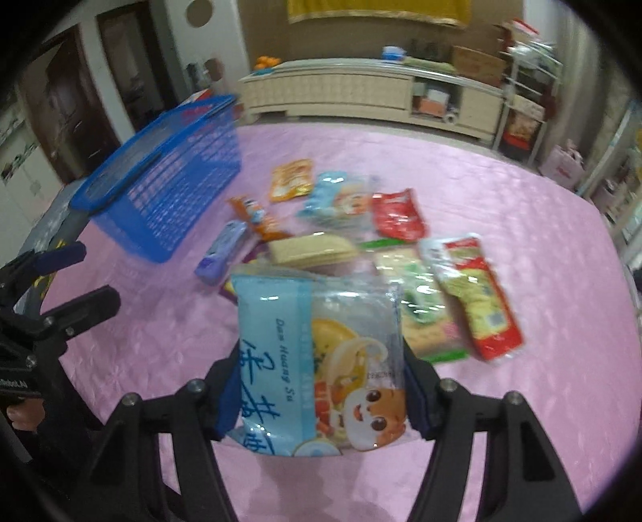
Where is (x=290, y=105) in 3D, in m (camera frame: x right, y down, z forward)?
(-0.218, -1.149, 1.391)

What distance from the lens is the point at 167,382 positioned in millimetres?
192

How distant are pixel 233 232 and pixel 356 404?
0.240 m

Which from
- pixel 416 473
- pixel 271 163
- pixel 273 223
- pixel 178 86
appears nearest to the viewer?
pixel 416 473

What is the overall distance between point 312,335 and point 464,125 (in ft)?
5.627

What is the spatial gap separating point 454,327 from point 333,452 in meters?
0.168

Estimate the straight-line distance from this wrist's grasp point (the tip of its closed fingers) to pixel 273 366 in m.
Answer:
0.046

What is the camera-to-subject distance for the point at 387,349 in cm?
9.1

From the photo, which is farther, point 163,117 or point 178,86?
point 178,86

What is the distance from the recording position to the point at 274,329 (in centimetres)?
9.3

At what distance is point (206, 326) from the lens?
0.226 metres

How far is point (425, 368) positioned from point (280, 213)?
0.266 metres

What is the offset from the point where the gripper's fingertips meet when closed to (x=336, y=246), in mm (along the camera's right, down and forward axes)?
(13, -63, 113)

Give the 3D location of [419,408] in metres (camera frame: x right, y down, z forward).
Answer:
(0.034, 0.047, 0.071)

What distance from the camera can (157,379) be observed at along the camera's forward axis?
0.193 meters

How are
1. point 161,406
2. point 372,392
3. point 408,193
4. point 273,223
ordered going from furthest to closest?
point 408,193, point 273,223, point 372,392, point 161,406

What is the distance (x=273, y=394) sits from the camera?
8.4 cm

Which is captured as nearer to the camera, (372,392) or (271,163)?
(372,392)

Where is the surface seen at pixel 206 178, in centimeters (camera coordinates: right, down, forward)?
(-15.5, -12.6, 28.7)

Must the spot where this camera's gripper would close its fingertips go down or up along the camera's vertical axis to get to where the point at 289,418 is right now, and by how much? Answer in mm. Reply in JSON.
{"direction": "down", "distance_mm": 18}

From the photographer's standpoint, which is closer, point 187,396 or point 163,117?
point 187,396

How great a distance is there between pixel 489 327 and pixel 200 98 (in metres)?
1.967

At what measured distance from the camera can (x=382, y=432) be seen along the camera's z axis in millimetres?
79

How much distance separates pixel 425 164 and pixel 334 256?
25.1cm

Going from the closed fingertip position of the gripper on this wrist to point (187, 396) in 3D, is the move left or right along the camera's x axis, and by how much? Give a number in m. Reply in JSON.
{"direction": "left", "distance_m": 0.046}

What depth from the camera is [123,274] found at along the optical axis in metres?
0.276

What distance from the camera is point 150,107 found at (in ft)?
8.394
